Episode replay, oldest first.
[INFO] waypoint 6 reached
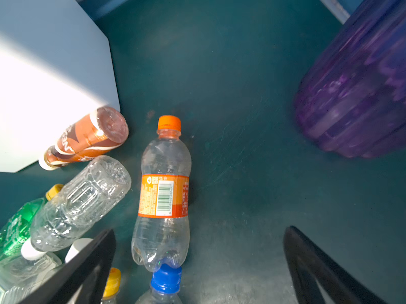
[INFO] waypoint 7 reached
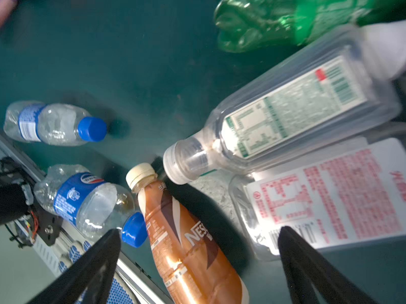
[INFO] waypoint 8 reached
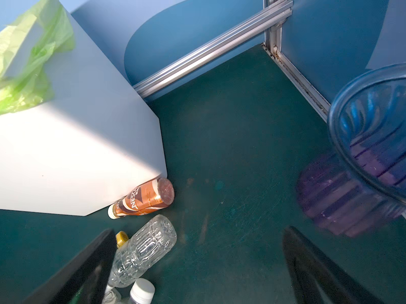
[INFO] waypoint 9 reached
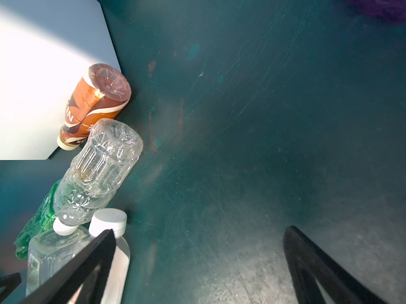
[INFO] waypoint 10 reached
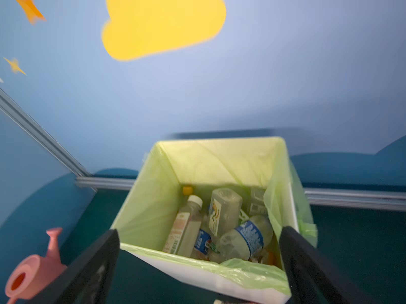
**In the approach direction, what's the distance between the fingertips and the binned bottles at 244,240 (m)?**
around 0.161 m

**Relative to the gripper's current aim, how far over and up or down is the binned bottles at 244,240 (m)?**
right 0.105 m and down 0.238 m

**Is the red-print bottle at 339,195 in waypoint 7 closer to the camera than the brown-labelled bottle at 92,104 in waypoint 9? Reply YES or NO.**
YES

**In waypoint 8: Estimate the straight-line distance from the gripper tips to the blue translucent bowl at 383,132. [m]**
around 0.190 m

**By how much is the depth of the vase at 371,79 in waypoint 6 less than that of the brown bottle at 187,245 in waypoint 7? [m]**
0.050 m

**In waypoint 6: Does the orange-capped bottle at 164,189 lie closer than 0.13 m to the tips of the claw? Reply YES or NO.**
YES

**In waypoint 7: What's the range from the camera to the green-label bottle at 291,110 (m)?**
around 0.102 m

